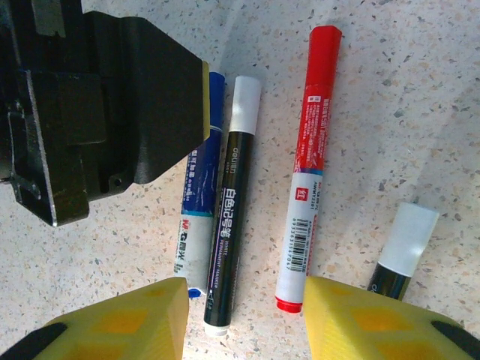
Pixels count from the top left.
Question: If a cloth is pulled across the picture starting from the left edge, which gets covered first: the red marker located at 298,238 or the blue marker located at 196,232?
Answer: the blue marker

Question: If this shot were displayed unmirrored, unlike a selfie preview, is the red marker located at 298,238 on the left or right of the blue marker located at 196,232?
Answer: right

